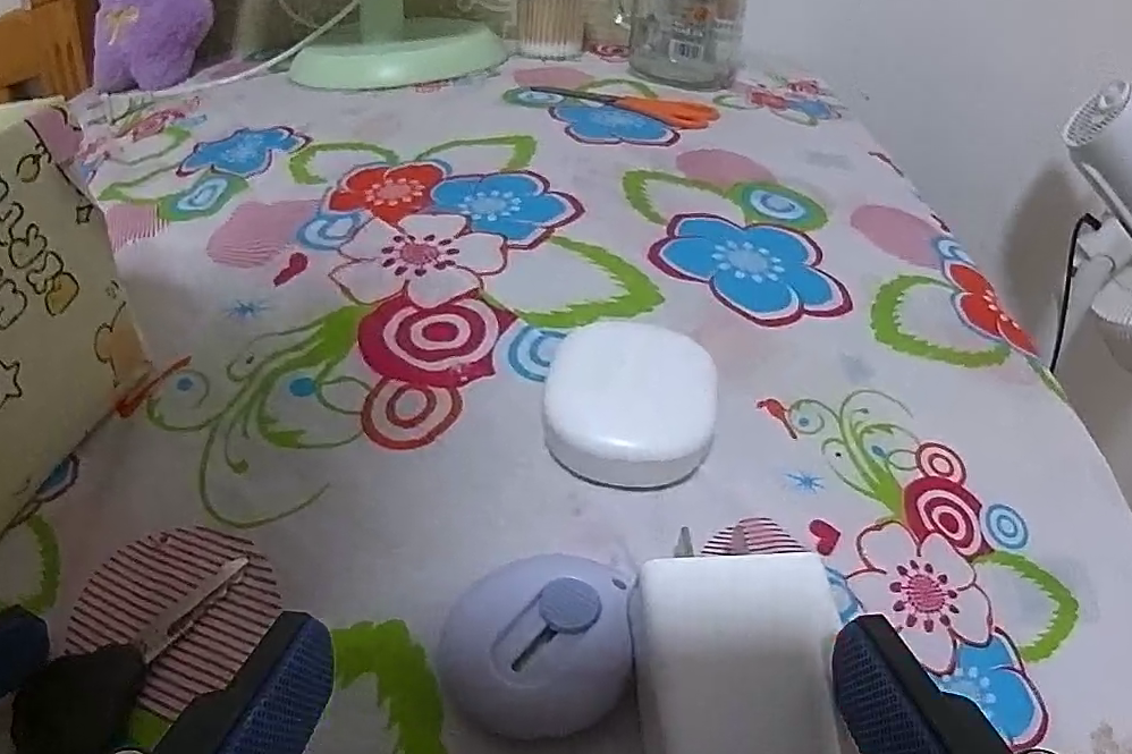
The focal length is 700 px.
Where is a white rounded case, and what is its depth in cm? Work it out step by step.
Position in the image: (631, 406)
Opposite edges: (543, 399), (717, 412)
Size in the image = √((717 - 543)² + (412 - 399)²) = 174 px
True size ≈ 4.5 cm
Depth = focal length · true size / size in the image = 700 · 4.5 / 174 = 18.1 cm
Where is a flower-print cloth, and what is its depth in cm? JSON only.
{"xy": [701, 134], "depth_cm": 38.0}
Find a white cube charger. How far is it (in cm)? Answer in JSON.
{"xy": [735, 684], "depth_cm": 11.5}
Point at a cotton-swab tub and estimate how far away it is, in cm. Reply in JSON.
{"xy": [551, 11], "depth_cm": 47.7}
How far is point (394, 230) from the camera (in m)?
0.269
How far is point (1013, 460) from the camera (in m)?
0.194
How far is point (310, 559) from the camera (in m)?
0.155
